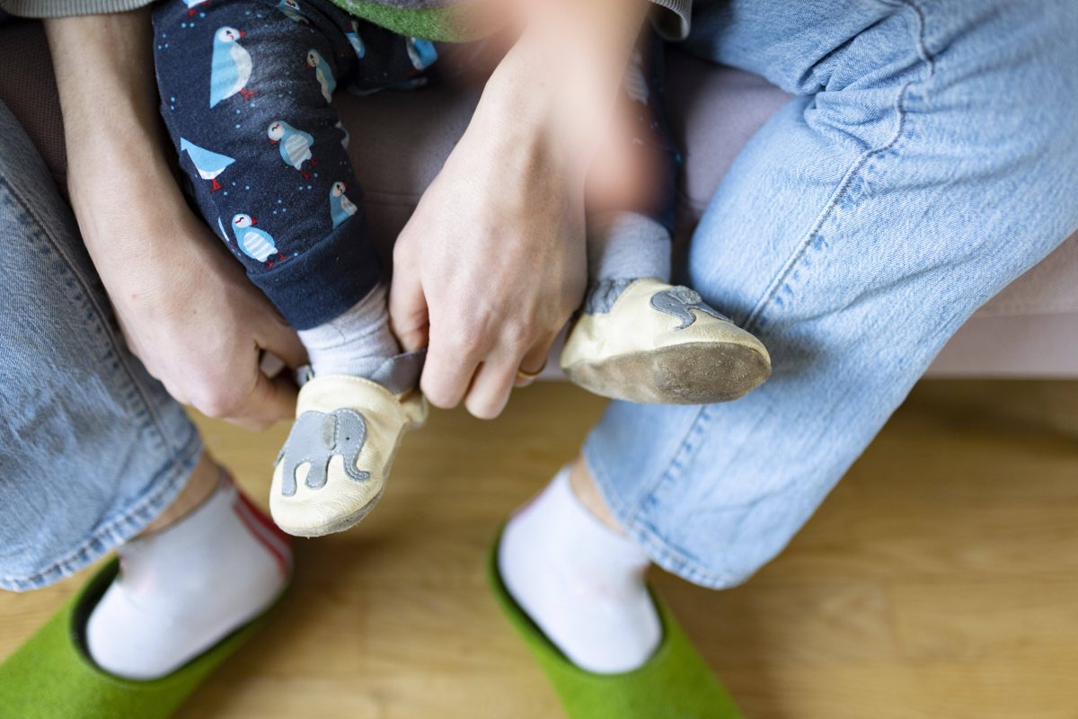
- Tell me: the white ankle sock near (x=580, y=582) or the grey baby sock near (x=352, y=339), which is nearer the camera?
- The grey baby sock is in front.
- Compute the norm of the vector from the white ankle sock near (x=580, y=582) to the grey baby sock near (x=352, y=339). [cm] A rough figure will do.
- Somewhere around 27 cm.
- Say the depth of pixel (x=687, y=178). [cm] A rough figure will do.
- I'd say 72 cm.
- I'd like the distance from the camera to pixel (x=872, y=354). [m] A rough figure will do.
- The depth is 0.67 m.
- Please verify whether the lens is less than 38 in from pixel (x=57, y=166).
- Yes
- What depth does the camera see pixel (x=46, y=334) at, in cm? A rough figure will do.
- Maybe 64 cm.
